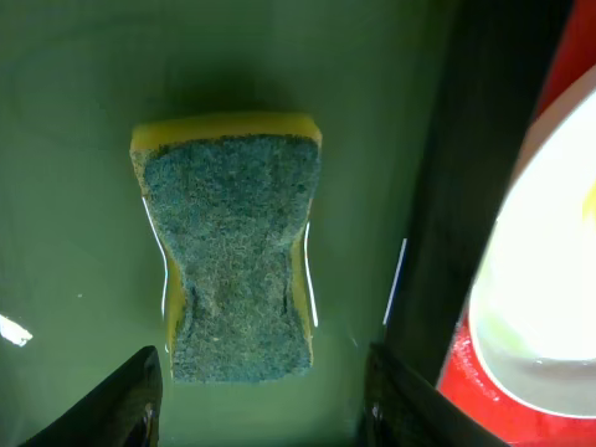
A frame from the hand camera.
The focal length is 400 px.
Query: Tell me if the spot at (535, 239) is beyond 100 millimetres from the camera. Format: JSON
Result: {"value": true}
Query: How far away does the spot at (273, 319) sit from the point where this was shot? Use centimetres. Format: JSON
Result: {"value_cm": 14.0}
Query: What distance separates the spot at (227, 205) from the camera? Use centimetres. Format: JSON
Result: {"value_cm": 11.6}
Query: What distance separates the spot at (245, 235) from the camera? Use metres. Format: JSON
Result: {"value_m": 0.122}
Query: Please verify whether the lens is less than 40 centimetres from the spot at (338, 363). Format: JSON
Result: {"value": true}
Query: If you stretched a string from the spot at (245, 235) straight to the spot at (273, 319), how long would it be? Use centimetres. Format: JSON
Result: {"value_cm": 3.6}
